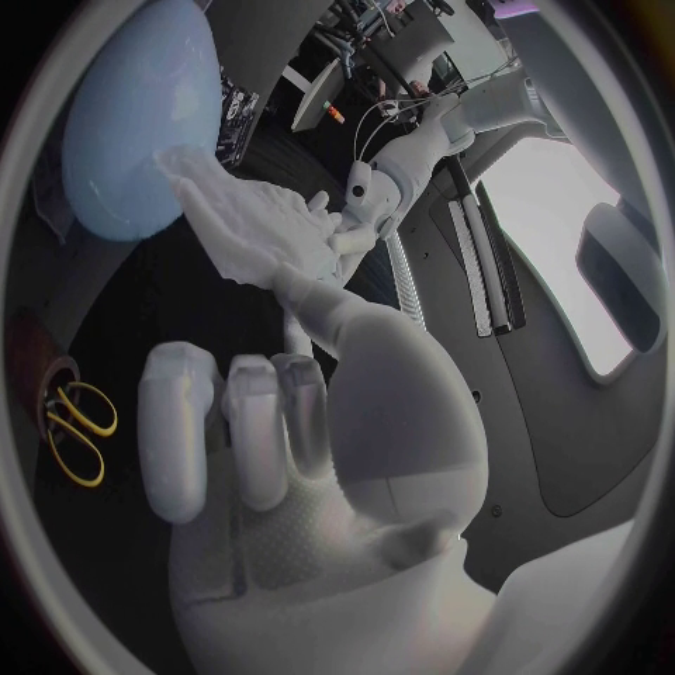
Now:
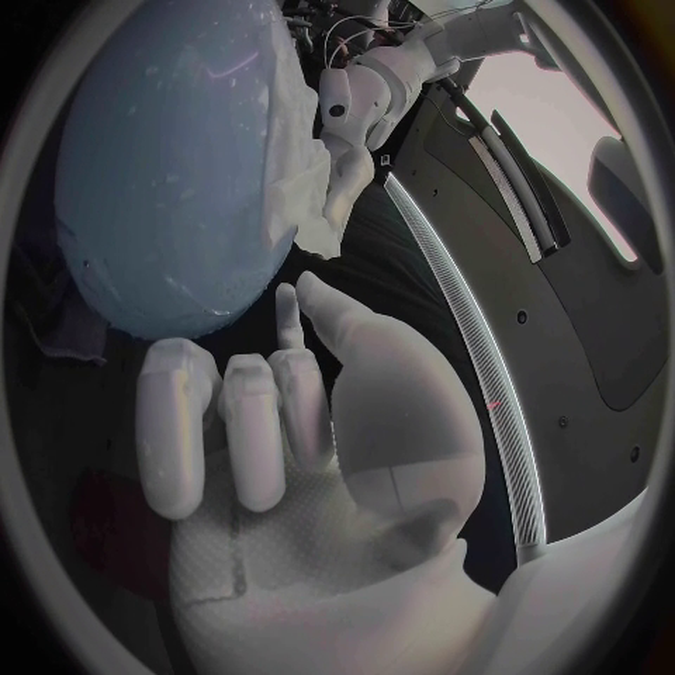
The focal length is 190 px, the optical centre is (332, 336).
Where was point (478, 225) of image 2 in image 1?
[456, 299]
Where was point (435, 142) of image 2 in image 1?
[440, 210]
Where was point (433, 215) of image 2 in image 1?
[418, 275]
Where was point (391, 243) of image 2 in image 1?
[369, 284]
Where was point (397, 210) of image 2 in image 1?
[387, 257]
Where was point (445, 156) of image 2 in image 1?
[445, 226]
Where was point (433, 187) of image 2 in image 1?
[426, 250]
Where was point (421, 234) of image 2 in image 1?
[402, 287]
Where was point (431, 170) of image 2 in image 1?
[428, 233]
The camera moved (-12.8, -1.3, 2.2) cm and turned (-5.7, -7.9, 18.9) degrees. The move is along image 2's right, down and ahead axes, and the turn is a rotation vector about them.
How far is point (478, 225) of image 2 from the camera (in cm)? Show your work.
Same point in image 1: (456, 299)
Lens distortion: too large to triangulate
Depth ≈ 120.3 cm
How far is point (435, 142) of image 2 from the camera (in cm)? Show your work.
Same point in image 1: (440, 210)
Lens distortion: too large to triangulate
Depth ≈ 151.9 cm
